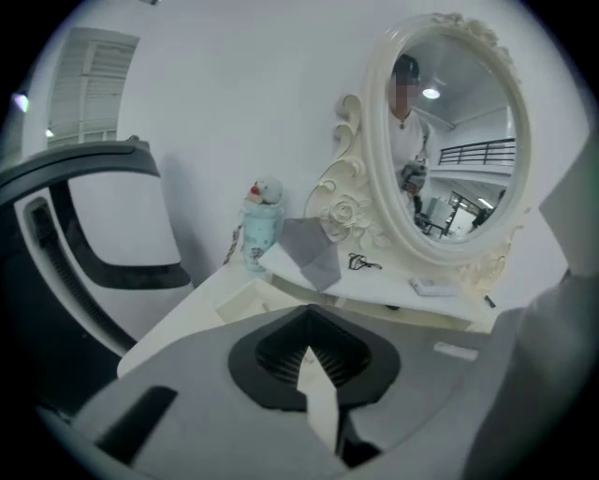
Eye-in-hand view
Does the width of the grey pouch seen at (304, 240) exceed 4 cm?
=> Yes.
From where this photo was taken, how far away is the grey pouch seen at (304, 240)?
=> 28.7 cm.
